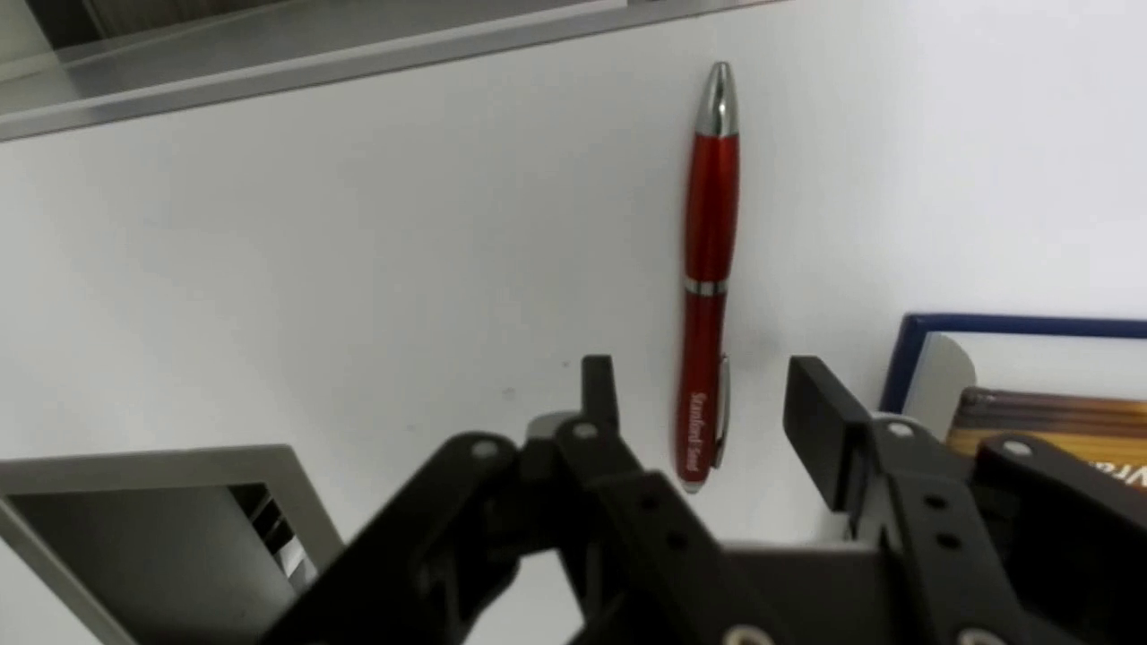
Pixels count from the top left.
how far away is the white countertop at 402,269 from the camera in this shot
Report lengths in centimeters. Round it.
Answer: 19
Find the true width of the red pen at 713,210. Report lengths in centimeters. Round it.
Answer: 1
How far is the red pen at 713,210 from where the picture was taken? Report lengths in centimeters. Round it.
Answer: 17
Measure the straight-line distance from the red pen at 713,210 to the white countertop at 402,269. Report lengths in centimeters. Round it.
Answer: 9
